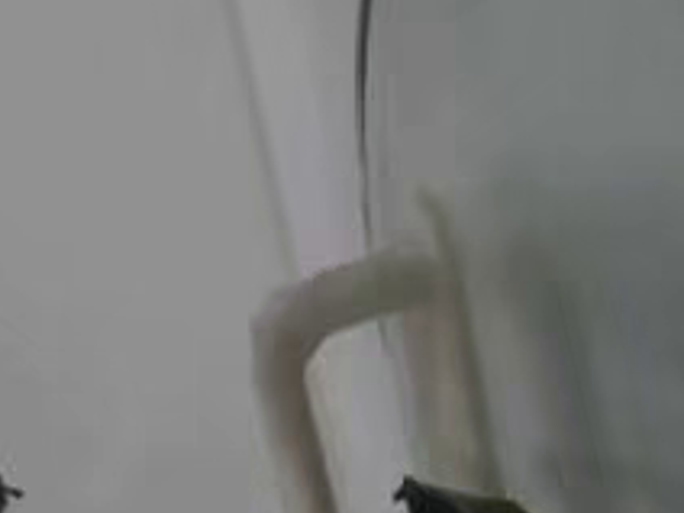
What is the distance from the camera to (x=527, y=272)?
0.28 m

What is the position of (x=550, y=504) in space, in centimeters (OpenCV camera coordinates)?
(5.4, 6.6, 29.7)

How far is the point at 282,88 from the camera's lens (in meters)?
0.49

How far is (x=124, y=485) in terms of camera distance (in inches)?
21.55

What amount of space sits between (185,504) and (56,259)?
14.6 cm

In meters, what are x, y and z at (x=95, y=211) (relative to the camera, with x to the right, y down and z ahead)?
(-0.129, -0.024, 0.541)

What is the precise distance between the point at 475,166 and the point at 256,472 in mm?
321

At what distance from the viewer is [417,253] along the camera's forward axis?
354 millimetres

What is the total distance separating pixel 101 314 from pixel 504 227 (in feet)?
1.02

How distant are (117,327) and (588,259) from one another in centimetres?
34.8

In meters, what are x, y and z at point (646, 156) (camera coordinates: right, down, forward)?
(0.055, -0.019, 0.211)

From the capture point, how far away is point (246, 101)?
1.829 ft

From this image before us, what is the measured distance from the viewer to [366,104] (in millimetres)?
367

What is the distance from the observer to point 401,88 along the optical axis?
331 mm

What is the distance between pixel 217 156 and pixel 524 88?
32.3 cm

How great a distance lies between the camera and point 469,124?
28.8 centimetres

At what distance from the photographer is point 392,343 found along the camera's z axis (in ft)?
1.33

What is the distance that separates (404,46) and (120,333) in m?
0.28
